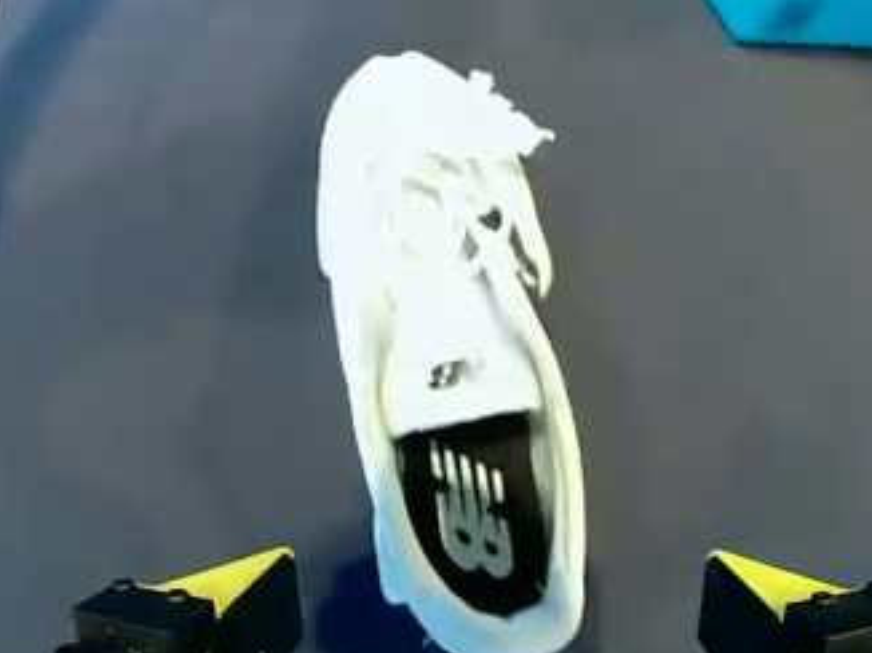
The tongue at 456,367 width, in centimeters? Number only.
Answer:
4.6
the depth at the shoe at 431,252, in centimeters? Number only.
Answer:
20.8
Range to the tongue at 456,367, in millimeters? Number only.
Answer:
189
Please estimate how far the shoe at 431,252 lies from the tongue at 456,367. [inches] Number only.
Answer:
1.9
